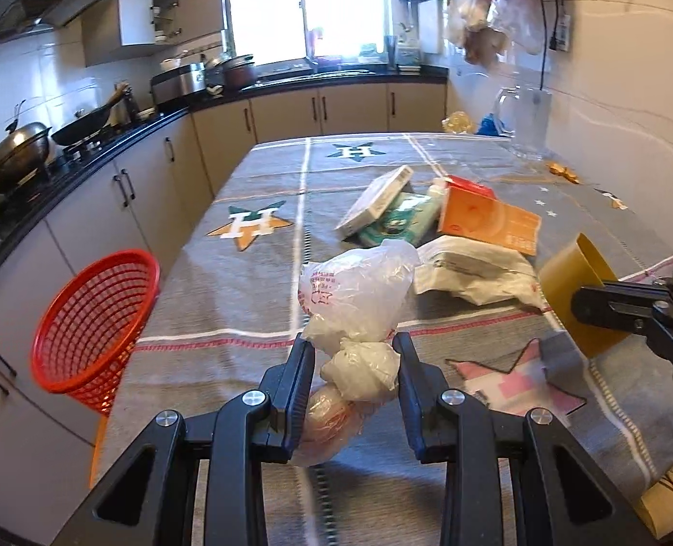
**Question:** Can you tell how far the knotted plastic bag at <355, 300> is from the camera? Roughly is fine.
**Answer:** The knotted plastic bag at <355, 300> sits about 109 mm away.

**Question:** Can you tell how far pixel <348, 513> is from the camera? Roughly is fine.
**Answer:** Pixel <348, 513> sits about 114 mm away.

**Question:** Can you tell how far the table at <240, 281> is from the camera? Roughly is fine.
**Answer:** The table at <240, 281> sits about 259 mm away.

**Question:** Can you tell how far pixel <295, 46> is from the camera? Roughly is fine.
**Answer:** Pixel <295, 46> sits about 1607 mm away.

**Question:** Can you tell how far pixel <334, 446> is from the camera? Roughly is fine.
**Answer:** Pixel <334, 446> sits about 103 mm away.

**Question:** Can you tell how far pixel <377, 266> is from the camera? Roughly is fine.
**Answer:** Pixel <377, 266> sits about 113 mm away.

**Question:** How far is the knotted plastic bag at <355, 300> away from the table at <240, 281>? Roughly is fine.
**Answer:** Approximately 177 mm.

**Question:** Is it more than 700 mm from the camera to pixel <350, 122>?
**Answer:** yep

